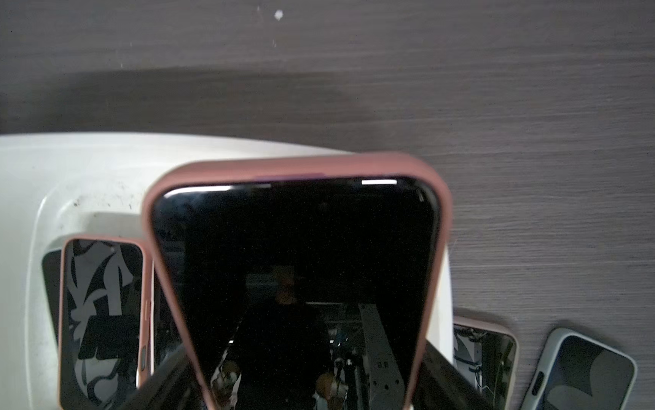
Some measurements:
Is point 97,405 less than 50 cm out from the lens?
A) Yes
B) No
A
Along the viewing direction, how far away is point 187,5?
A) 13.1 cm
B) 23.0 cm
B
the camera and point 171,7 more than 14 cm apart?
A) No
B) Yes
B
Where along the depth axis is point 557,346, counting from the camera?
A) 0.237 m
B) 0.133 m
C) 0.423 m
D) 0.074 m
A
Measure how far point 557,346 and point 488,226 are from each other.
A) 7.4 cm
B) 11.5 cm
B
